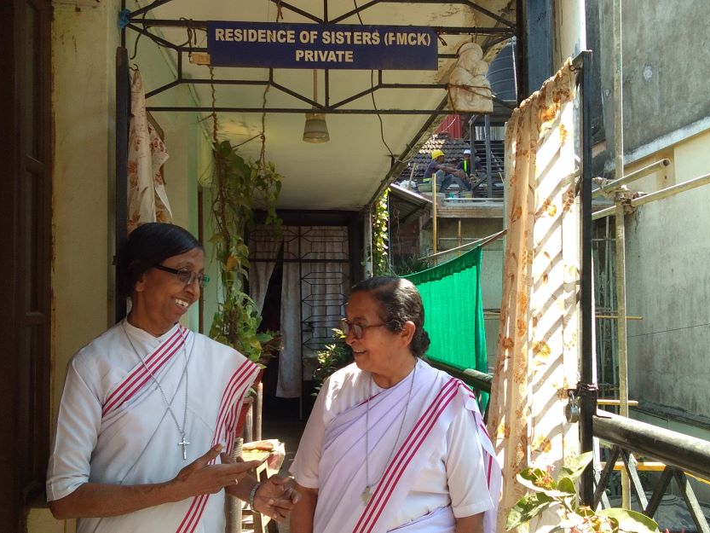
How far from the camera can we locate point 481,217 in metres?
10.6

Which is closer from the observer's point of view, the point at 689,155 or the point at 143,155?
the point at 143,155

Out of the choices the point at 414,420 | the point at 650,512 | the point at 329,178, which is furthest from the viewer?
the point at 329,178

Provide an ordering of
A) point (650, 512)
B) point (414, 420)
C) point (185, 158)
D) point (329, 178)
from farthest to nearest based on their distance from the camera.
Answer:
point (329, 178) → point (185, 158) → point (650, 512) → point (414, 420)

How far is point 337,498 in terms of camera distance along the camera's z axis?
1.65 meters

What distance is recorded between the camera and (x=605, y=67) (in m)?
9.09

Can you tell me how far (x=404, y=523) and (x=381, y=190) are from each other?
19.3 feet

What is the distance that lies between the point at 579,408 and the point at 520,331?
34 cm

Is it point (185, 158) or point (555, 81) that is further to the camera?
point (185, 158)

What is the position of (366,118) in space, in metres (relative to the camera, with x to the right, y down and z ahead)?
(0.08, -1.12, 4.89)

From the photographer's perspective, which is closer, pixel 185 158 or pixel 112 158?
pixel 112 158

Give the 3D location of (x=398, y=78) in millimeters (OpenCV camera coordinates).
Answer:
(286, -1242, 4301)

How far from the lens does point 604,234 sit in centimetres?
945

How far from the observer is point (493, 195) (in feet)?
48.2

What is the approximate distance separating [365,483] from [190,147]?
3.33 m

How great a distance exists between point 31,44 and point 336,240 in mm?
6933

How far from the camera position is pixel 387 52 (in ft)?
8.68

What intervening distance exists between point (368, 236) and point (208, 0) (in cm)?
534

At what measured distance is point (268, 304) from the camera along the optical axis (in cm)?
933

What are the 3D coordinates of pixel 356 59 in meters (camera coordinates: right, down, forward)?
(0.01, -0.84, 2.62)

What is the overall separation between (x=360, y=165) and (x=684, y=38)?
168 inches

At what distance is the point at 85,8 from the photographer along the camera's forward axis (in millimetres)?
2343

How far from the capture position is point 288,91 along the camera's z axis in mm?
2702
